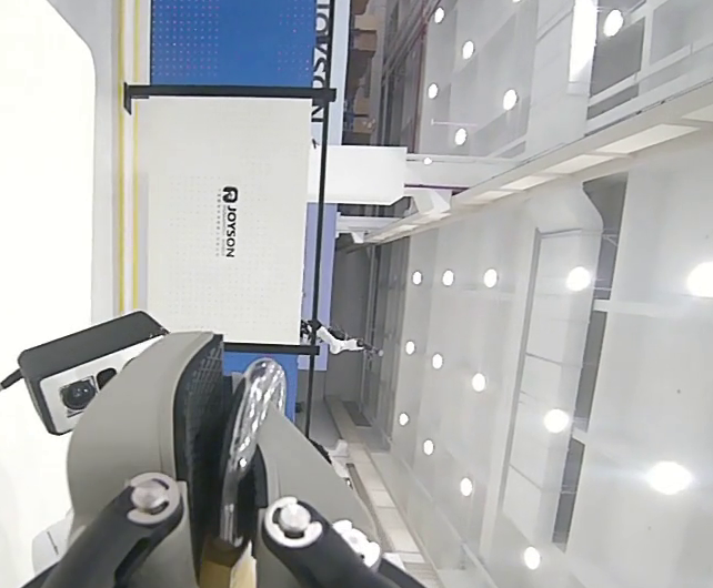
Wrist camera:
Query: How far does point (563, 93) lie from the point of view of this shot?
Result: Roughly 485 cm.
Query: What's the distance to point (278, 97) from the camera position?
Result: Roughly 308 cm.
Query: If I'm looking through this camera, how far away is point (494, 448)?
Result: Roughly 548 cm.
Query: Give me the range from the camera to point (508, 156).
Result: Roughly 565 cm.
Query: What's the distance to point (671, 450) from the camera position?
Result: Roughly 393 cm.
Query: depth from camera for point (260, 28)
Result: Roughly 305 cm.
